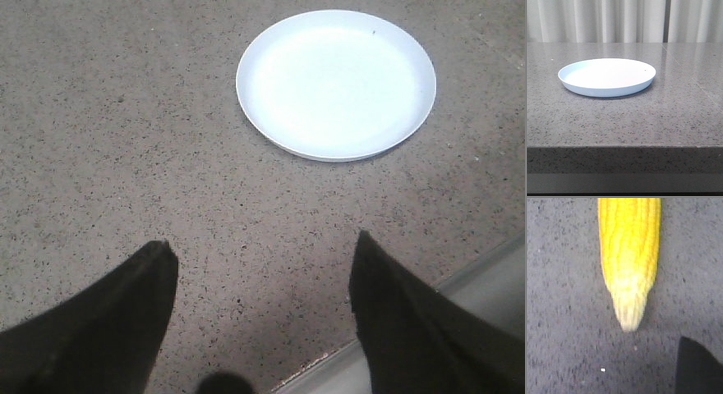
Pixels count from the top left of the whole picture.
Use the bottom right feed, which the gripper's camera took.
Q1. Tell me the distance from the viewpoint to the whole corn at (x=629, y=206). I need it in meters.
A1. 0.271 m.

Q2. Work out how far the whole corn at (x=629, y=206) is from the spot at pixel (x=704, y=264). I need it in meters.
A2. Estimated: 0.087 m.

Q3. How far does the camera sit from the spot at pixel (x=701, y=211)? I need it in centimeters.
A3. Its depth is about 33.3 cm.

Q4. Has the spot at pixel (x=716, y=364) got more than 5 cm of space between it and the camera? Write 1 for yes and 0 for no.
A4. 1

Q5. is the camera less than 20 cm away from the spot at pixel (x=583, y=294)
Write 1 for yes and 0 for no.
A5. 0

